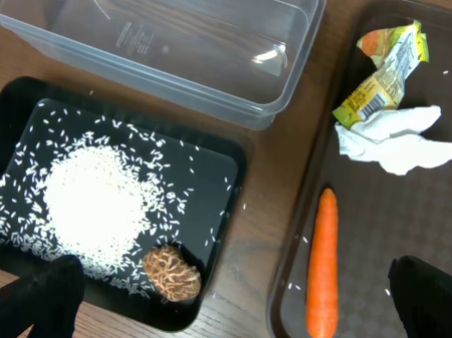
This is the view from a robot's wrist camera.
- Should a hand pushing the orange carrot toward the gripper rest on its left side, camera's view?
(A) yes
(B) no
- (B)
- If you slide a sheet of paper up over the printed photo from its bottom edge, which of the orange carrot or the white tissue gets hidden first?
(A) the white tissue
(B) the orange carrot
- (B)
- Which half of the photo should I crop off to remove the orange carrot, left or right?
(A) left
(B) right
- (B)
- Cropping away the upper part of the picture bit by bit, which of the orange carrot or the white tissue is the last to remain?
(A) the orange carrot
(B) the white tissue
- (A)
